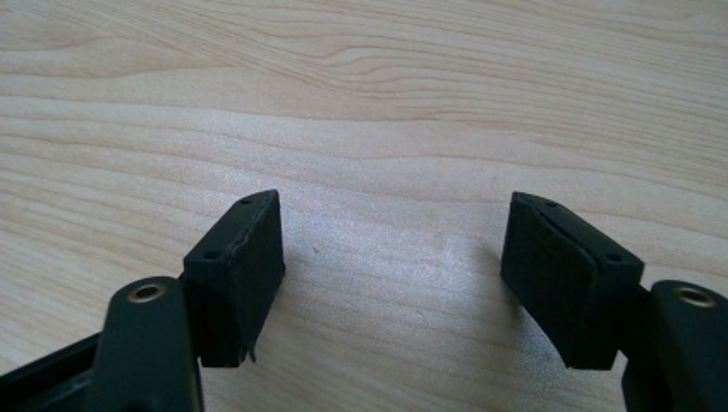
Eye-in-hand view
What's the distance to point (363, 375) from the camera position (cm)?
approximately 9.4 cm
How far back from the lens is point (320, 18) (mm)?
approximately 161 mm
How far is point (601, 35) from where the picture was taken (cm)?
approximately 15.8 cm
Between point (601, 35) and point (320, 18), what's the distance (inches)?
approximately 4.7 in
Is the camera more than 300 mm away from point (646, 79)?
no
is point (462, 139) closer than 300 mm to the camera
yes
